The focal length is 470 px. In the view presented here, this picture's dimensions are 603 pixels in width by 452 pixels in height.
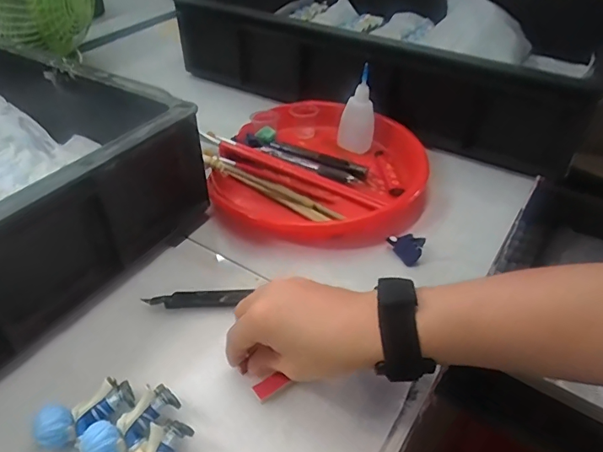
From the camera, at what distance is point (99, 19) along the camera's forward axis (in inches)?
39.47

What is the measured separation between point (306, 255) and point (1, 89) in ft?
1.514

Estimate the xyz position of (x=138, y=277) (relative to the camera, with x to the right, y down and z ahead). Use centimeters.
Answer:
(-14.8, 4.6, 42.8)

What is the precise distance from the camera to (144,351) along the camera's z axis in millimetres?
371

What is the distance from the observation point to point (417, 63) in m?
0.561

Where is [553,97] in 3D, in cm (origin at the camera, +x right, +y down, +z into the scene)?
(26.6, -13.6, 49.9)

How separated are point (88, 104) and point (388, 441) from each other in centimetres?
43.9

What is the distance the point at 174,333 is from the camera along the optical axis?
1.249ft

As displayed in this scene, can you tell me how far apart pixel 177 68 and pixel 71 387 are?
56.2cm

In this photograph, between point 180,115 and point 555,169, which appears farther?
point 555,169

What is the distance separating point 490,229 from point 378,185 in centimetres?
13.1

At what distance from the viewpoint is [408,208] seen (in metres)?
0.510

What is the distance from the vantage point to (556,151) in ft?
1.914

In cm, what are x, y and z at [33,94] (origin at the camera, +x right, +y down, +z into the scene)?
(-32.0, -15.7, 56.3)

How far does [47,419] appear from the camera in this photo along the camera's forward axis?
1.007 feet

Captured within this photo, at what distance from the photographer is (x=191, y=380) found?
1.161 ft

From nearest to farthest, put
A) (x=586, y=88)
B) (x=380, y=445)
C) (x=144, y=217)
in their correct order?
1. (x=380, y=445)
2. (x=144, y=217)
3. (x=586, y=88)

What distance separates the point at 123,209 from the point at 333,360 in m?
0.228

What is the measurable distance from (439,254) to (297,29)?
1.162ft

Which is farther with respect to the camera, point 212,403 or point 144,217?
point 144,217

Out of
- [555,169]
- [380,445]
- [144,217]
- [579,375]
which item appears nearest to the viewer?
[579,375]

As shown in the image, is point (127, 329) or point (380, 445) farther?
point (127, 329)

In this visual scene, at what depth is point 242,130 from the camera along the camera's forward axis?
0.607 m
